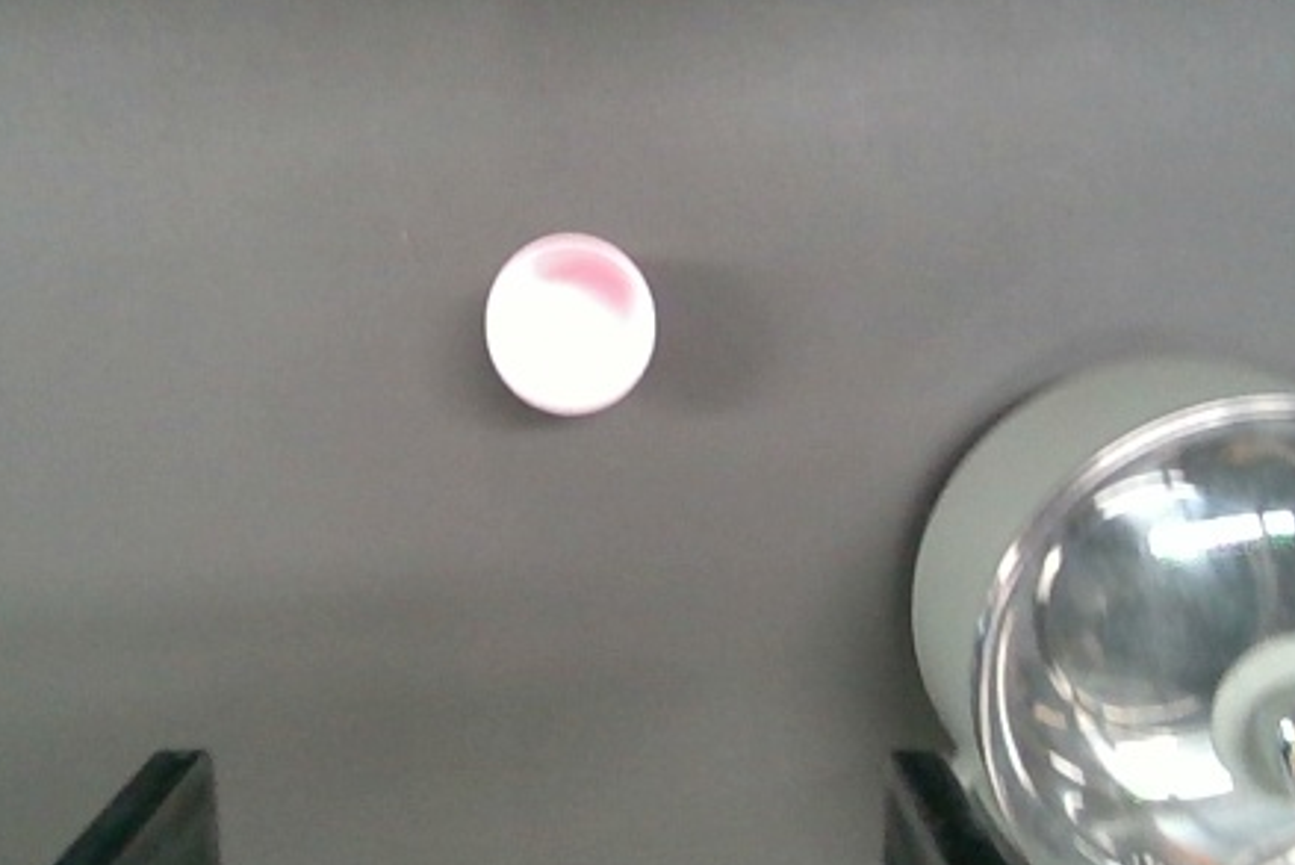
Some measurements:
What's the pink cup at pixel (570,323)'s width?
7.8 cm
Say the depth of the pink cup at pixel (570,323).
53.0 cm
